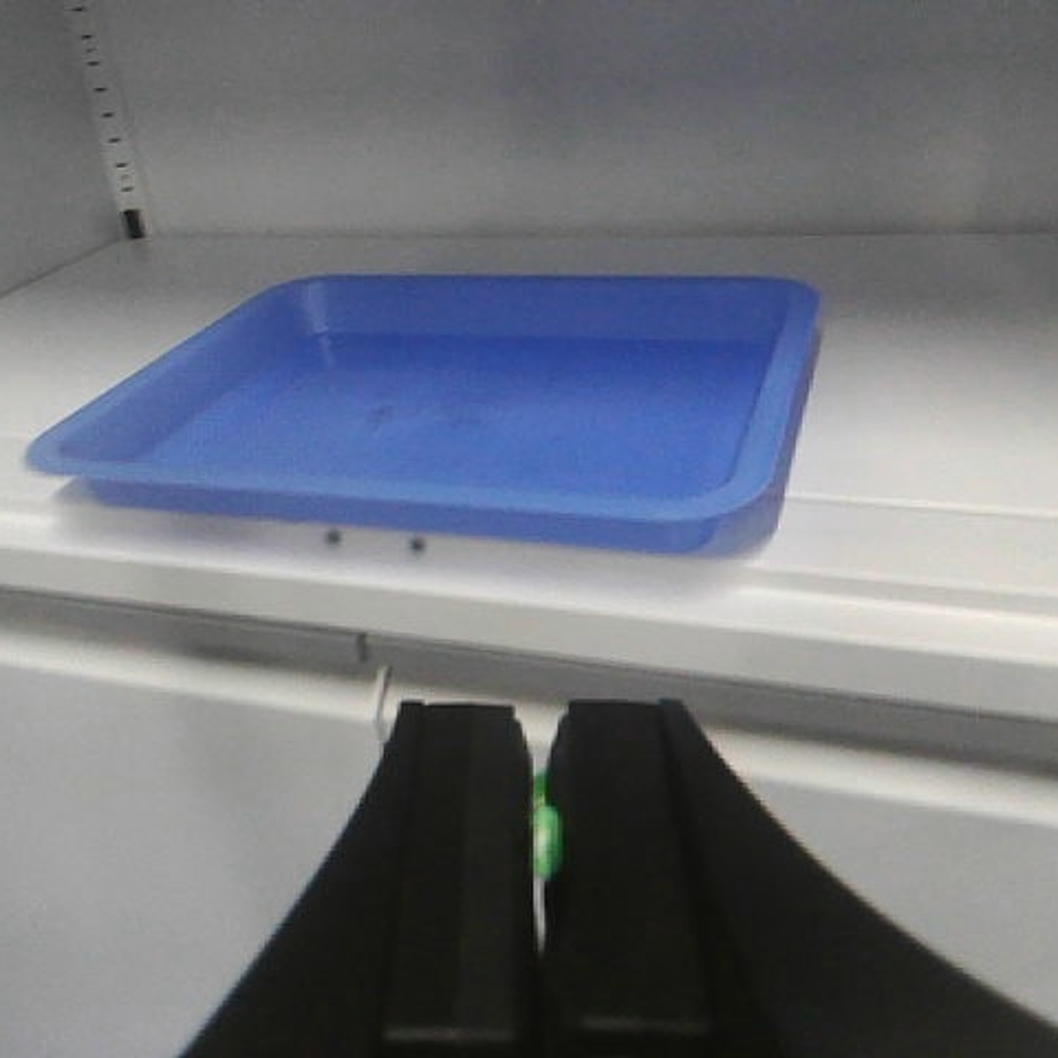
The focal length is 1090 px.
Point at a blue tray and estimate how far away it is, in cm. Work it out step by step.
Location: (611, 413)
Edges: (82, 409), (799, 415)
Size in pixels = sqrt((799 - 82)^2 + (415 - 409)^2) = 717 px
True size: about 33.2 cm
Distance from the camera = focal length * true size / size in pixels = 1090 * 33.2 / 717 = 50.5 cm
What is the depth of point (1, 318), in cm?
77.0
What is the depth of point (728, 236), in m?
0.760
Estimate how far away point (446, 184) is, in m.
0.822
